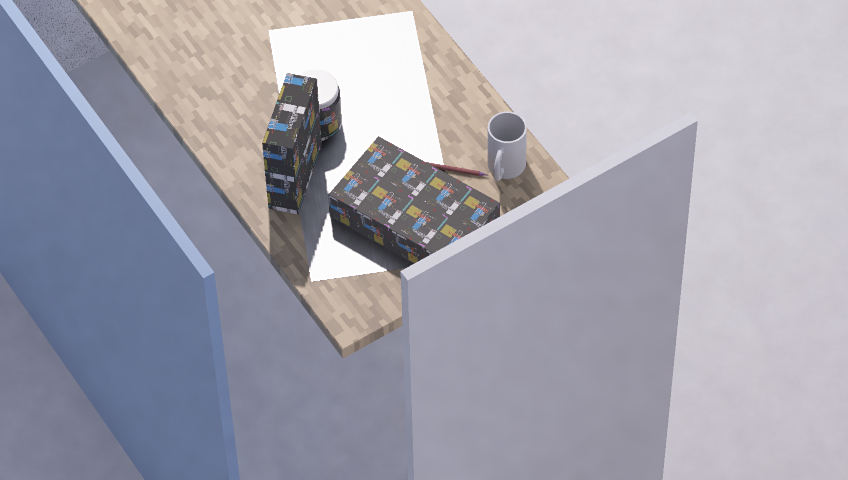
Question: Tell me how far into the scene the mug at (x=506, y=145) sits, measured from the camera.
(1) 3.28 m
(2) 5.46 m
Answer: 2

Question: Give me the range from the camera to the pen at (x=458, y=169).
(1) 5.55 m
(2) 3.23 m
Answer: 1

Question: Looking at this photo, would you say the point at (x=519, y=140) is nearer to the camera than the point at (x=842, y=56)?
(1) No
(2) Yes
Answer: 2

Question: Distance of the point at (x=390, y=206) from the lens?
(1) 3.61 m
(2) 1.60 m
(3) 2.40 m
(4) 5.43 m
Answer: 4

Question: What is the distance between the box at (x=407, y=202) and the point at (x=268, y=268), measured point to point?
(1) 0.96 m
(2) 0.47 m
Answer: 1

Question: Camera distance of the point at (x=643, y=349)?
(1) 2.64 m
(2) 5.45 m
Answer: 2

